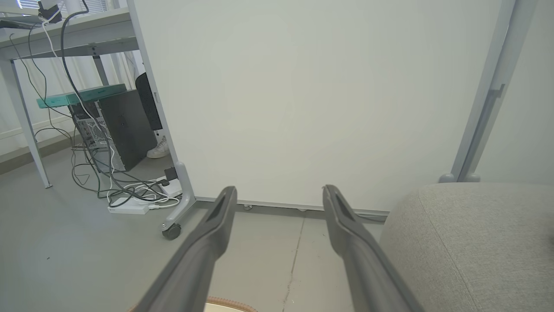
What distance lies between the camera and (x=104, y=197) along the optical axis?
1054 mm

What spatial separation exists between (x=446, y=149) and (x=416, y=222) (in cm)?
39.0

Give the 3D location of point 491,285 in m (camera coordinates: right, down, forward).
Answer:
(0.229, 0.139, 0.212)

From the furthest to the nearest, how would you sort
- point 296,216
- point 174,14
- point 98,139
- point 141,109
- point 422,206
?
point 141,109, point 98,139, point 296,216, point 174,14, point 422,206

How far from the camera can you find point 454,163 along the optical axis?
621 mm

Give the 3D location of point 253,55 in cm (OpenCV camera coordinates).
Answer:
(-6.2, -28.2, 60.0)

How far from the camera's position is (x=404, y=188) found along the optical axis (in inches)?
27.11

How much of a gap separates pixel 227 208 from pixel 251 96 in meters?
0.601

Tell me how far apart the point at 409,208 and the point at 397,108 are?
1.038 feet

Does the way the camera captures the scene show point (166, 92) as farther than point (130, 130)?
No

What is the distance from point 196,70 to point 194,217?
1.858ft

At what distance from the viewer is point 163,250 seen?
724 millimetres

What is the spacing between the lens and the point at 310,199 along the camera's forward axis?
783 mm

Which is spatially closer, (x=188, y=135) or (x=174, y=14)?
(x=174, y=14)

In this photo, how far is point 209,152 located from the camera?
77.5 cm

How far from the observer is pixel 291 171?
746mm

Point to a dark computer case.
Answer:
(125, 127)

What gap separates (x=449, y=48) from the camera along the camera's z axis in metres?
0.505
